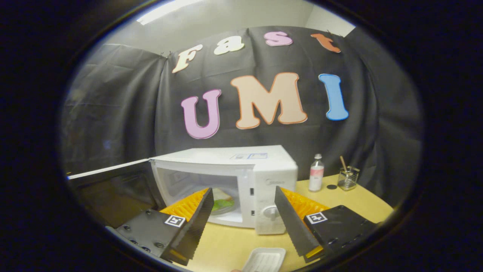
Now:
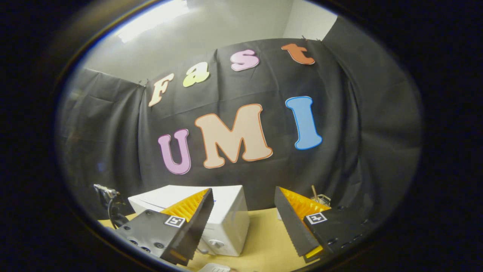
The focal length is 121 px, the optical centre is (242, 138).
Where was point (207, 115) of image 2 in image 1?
[244, 76]
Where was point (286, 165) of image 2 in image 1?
[319, 133]
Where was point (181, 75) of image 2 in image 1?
[211, 45]
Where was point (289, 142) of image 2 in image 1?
[321, 111]
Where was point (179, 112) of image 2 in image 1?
[209, 74]
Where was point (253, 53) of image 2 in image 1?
[285, 34]
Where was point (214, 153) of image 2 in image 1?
[249, 112]
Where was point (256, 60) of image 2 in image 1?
[289, 40]
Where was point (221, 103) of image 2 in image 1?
[258, 69]
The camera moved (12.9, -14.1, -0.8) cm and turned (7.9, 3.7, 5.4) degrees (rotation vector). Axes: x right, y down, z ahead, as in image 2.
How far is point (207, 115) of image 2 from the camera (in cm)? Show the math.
Same point in image 1: (244, 76)
Lens distortion: too large to triangulate
Estimated depth ≈ 62.9 cm
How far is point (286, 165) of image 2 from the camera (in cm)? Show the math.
Same point in image 1: (319, 133)
Lens distortion: too large to triangulate
Estimated depth ≈ 54.6 cm
